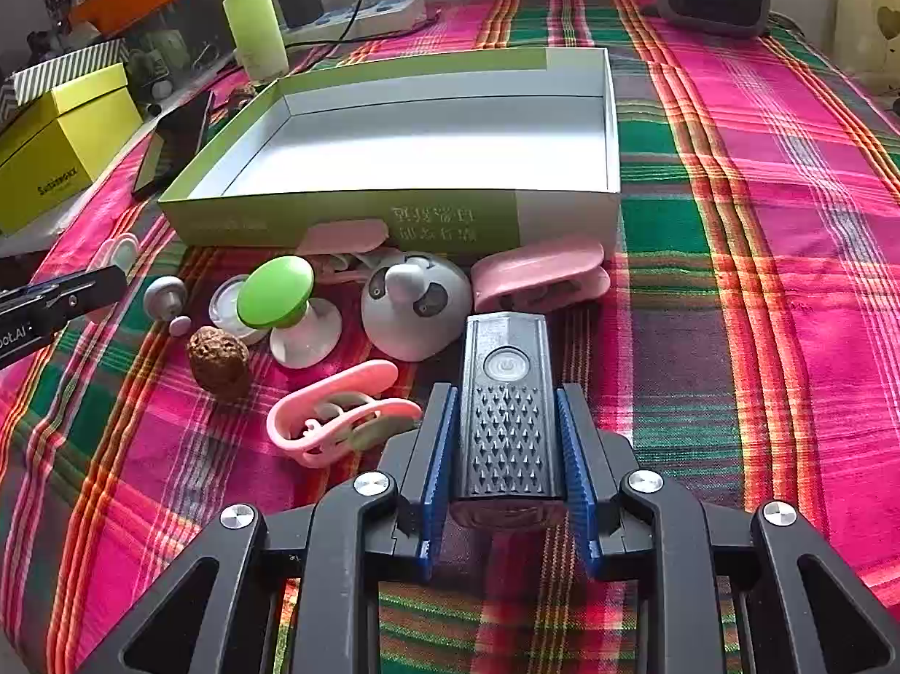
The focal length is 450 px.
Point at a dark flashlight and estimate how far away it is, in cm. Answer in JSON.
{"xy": [505, 408], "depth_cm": 10.5}
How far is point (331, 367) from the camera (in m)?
0.160
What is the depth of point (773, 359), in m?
0.139
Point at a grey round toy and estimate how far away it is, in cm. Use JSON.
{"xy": [414, 314], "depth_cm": 15.2}
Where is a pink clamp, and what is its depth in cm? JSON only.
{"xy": [542, 274], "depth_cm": 14.8}
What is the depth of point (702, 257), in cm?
17.4
